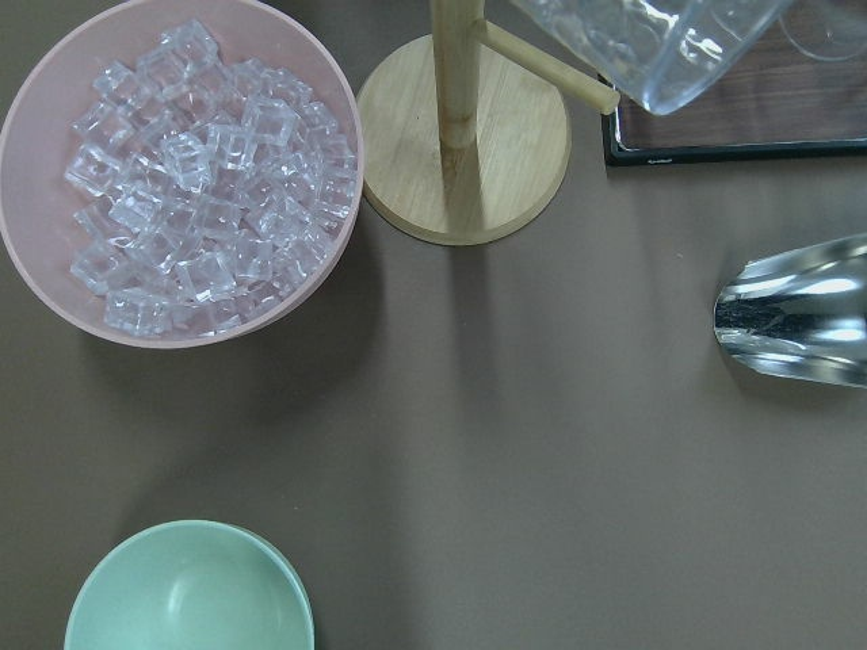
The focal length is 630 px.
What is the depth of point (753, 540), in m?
0.39
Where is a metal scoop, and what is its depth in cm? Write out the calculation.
Position in the image: (798, 313)
Endpoints: (790, 251), (790, 378)
Apparent size = 378 − 251 = 127 px
Actual size ≈ 8.0 cm
Depth = focal length × actual size / apparent size = 630 × 8.0 / 127 = 39.7 cm
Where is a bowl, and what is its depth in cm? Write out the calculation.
Position in the image: (188, 596)
Endpoints: (83, 585), (302, 585)
Apparent size = 302 − 83 = 219 px
Actual size ≈ 12.4 cm
Depth = focal length × actual size / apparent size = 630 × 12.4 / 219 = 35.7 cm
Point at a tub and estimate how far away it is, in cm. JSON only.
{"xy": [41, 257], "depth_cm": 34.3}
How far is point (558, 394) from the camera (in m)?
0.41
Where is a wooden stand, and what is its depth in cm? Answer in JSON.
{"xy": [466, 148], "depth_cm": 42.1}
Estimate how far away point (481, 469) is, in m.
0.40
